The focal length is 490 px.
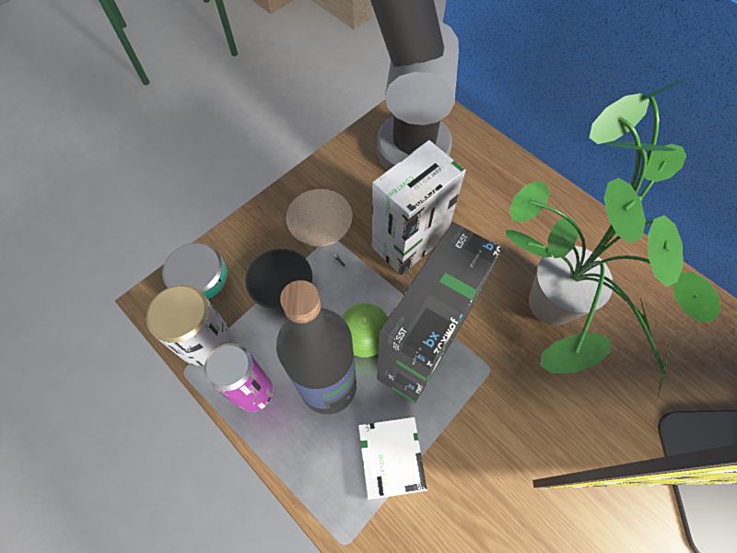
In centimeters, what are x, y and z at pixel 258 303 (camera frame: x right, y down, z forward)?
(-15.3, 3.8, 67.6)

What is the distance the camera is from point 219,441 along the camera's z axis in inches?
54.75

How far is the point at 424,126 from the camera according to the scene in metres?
0.721

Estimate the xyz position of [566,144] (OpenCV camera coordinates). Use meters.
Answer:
(0.341, -0.228, 0.842)

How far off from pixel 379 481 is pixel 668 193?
613 mm

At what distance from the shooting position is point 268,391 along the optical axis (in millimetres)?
620

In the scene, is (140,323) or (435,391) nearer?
(435,391)

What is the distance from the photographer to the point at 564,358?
417 millimetres

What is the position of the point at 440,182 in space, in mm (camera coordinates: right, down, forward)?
(88, -115, 594)

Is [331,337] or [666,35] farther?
[666,35]

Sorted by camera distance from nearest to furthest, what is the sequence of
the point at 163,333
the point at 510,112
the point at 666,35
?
the point at 163,333, the point at 666,35, the point at 510,112

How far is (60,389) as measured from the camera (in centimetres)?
145.5

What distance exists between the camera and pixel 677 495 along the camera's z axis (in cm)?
59.0

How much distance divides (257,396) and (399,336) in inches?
8.61

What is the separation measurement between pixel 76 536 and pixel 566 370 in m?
1.422

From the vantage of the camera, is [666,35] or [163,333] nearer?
[163,333]

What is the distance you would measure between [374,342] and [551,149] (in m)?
0.514

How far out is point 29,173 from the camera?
179.6 centimetres

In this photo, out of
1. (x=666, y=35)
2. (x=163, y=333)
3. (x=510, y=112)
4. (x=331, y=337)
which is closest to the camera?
(x=331, y=337)

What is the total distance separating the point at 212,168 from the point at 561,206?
4.559ft

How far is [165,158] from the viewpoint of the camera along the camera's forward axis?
1827 mm

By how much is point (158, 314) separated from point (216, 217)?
3.923 feet

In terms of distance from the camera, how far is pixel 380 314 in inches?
24.91
